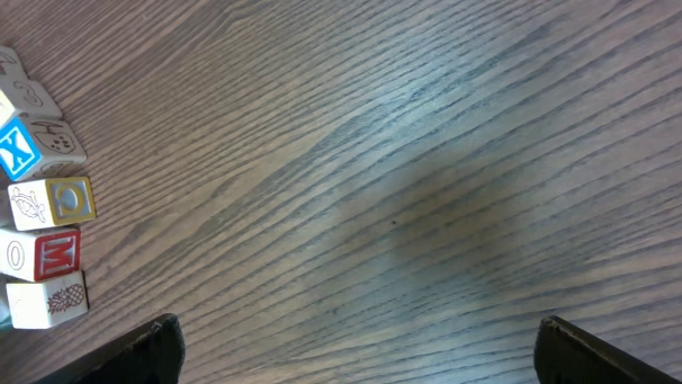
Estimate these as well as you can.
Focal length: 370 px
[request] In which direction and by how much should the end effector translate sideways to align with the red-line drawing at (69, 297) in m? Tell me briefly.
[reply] About 0.198 m left.
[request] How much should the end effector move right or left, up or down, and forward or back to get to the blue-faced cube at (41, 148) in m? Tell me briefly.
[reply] That's 0.194 m left, 0.009 m up and 0.141 m forward.
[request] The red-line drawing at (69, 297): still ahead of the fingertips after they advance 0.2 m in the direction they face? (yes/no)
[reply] No
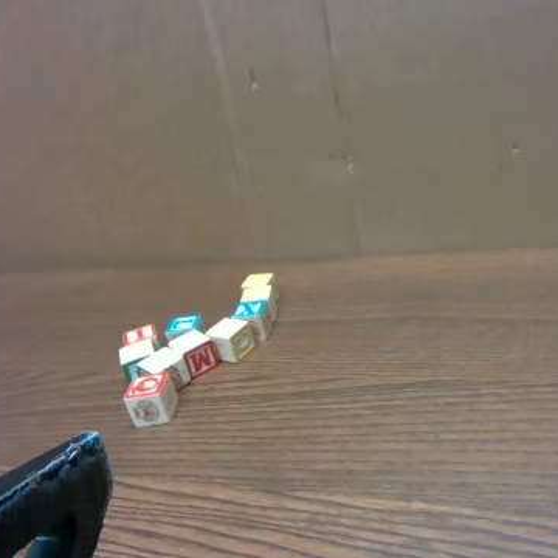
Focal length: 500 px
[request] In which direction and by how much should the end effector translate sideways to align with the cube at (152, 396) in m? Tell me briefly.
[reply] About 0.157 m left.
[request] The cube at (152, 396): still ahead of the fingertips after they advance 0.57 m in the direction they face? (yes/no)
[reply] No
